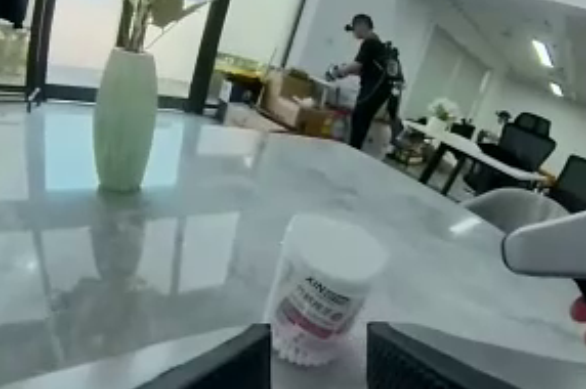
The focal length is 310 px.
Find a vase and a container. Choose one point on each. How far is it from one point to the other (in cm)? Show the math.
Vase: pixel (126, 119), depth: about 23.1 cm
Container: pixel (326, 287), depth: about 14.0 cm
Offset across the image: about 19.2 cm
Depth offset = 23.1 - 14.0 = 9.1 cm
Straight-line distance = sqrt(offset across the image^2 + depth offset^2) = sqrt(19.2^2 + 9.1^2) = 21.2 cm
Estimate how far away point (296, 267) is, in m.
0.146
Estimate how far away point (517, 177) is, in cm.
122.0
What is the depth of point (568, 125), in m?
5.455
